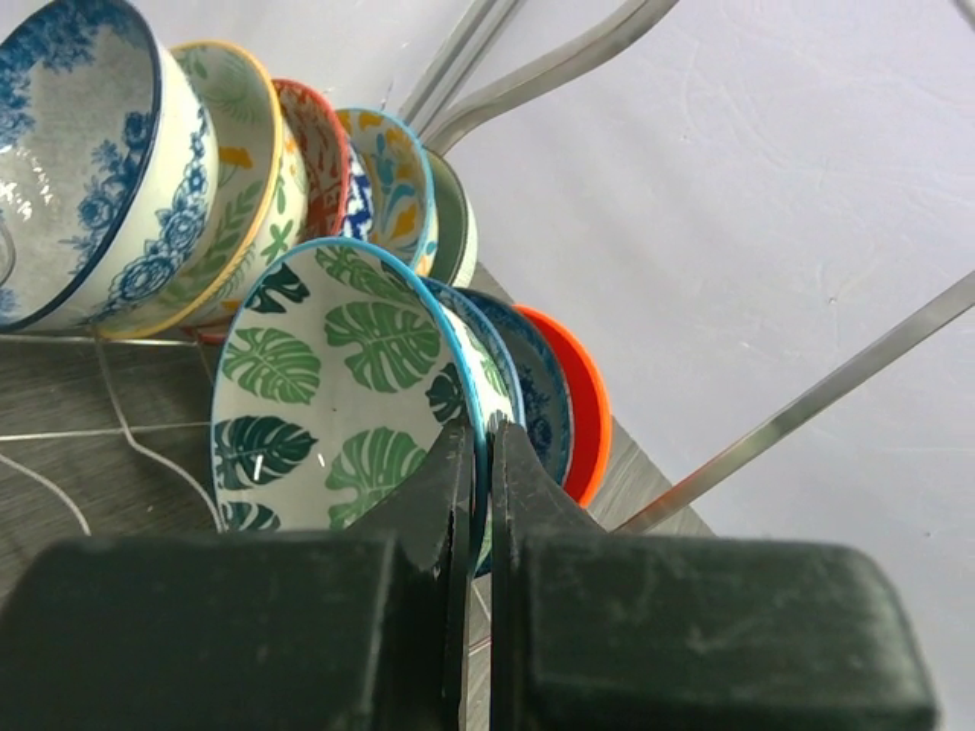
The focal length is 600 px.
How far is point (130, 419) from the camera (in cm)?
25.6
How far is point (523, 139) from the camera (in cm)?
63.1
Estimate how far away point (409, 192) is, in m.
0.306
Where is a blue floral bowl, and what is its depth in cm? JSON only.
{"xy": [110, 178], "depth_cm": 23.9}
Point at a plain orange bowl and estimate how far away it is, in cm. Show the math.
Pixel: (587, 392)
Opposite edges: (552, 319), (598, 491)
Span in the image = √((598 - 552)² + (491 - 319)²) = 178 px
True span ≈ 7.4 cm
Depth = focal length × true span / span in the image = 600 × 7.4 / 178 = 24.9 cm
